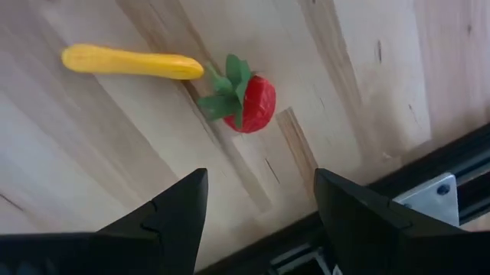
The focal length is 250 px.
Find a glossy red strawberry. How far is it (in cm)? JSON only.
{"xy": [242, 103], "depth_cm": 12.2}
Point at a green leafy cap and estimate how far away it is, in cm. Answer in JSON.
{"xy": [222, 105], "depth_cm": 12.4}
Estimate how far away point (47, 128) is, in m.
0.14
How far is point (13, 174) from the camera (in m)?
0.15
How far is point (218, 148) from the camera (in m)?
0.16
